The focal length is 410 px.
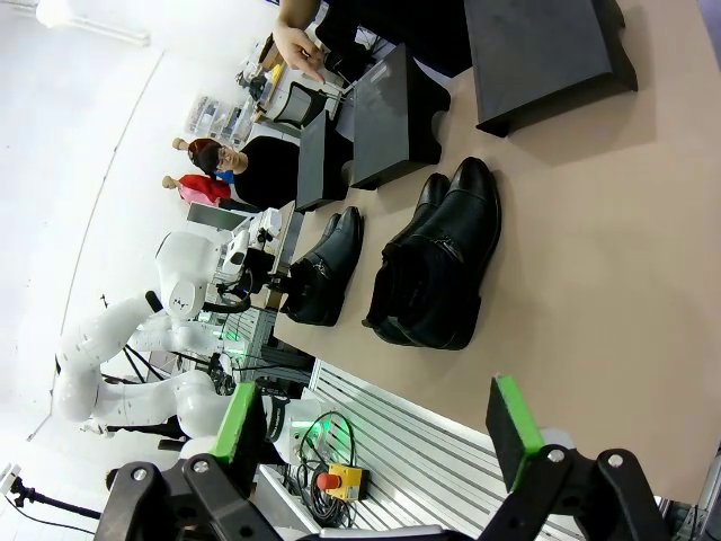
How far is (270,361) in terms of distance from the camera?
2.175 metres

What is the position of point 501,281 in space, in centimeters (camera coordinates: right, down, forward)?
(17.2, 0.3, 47.9)

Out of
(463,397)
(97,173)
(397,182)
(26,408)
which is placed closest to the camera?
(463,397)

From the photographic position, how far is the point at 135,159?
4.627 meters

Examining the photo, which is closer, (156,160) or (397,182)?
(397,182)

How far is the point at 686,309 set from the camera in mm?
266

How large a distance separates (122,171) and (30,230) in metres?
1.434

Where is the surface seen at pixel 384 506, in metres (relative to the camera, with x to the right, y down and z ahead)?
(0.047, 0.463, 0.742)

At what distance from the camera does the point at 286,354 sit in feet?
7.306

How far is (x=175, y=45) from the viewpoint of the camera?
4.786m

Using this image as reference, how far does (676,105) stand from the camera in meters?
0.300

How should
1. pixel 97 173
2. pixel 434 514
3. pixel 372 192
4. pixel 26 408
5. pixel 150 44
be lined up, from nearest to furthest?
pixel 434 514, pixel 372 192, pixel 26 408, pixel 97 173, pixel 150 44

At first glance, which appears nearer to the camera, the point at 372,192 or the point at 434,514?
the point at 434,514

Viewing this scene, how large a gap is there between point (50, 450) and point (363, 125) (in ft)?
15.697

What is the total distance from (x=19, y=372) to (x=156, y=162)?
10.596ft

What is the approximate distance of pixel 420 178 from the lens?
28.36 inches

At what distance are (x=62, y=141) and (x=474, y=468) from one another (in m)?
5.699

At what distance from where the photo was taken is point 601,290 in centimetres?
35.2

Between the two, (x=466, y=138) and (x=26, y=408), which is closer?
(x=466, y=138)

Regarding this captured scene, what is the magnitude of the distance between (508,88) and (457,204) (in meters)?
0.167

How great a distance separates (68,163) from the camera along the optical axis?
161.04 inches

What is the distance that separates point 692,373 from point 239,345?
2268mm

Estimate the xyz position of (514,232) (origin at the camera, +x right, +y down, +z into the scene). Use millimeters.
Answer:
(190, -57, 483)
